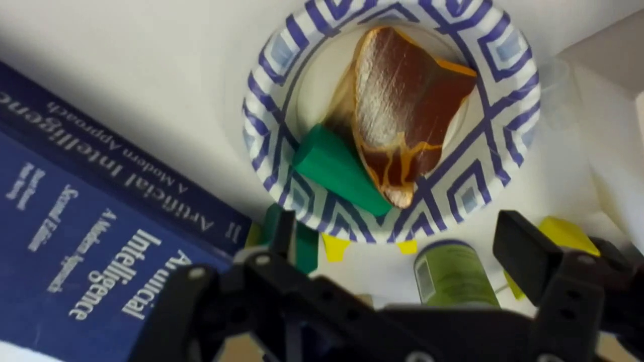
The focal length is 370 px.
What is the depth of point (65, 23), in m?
0.192
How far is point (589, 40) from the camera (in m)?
0.197
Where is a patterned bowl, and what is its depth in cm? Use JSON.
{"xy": [486, 149], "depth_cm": 21.5}
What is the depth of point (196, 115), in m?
0.221
